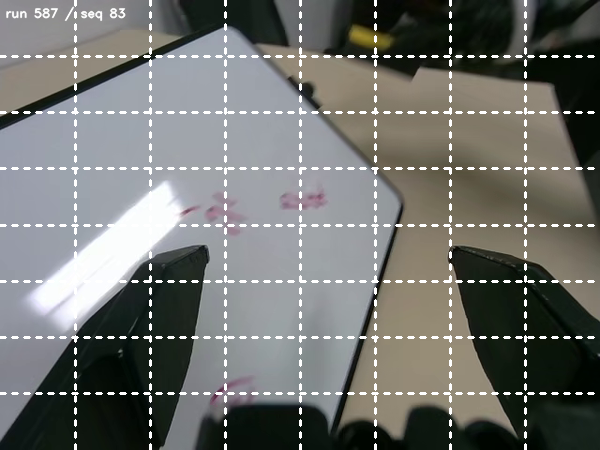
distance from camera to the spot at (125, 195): 6.5 inches
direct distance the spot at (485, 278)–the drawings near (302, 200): 6.2 inches
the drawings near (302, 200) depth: 9.3 inches
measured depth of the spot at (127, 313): 2.5 inches
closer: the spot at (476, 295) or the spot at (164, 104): The spot at (476, 295)
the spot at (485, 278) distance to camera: 3.4 inches
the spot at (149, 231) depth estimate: 6.5 inches
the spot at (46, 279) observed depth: 5.2 inches
